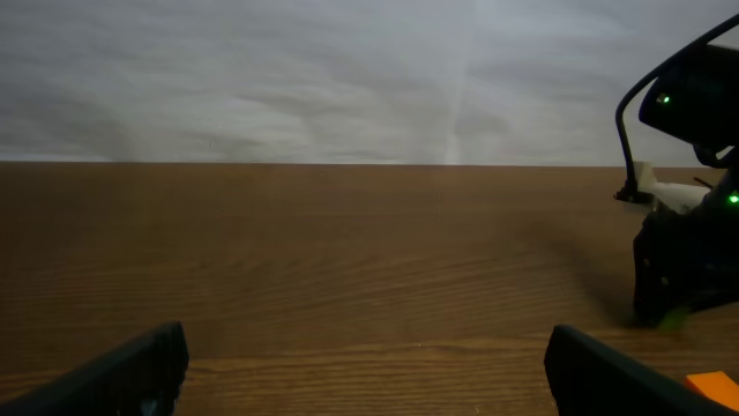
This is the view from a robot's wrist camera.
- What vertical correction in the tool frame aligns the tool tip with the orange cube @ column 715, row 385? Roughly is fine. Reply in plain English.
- Shift 11 cm down.
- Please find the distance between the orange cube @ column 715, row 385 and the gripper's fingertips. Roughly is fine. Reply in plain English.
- 23 cm from the fingertips.
